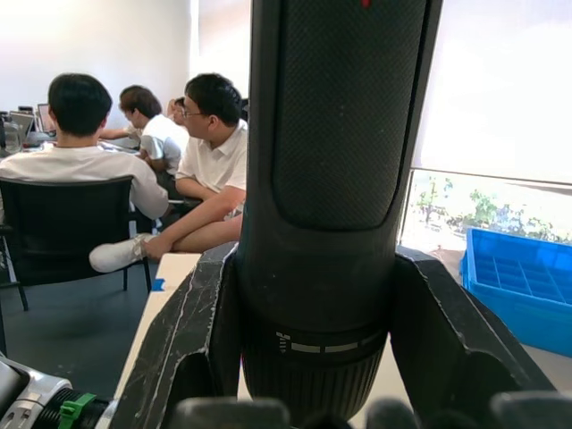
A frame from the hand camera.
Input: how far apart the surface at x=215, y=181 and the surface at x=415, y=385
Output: 136 centimetres
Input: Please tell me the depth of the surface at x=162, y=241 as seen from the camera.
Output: 122 centimetres
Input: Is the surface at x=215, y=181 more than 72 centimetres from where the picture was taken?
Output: Yes
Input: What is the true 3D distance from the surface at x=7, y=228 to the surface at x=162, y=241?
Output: 47 centimetres
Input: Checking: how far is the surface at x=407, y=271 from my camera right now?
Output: 8 centimetres
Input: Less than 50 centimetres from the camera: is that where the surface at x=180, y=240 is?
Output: No
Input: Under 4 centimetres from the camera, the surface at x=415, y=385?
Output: No
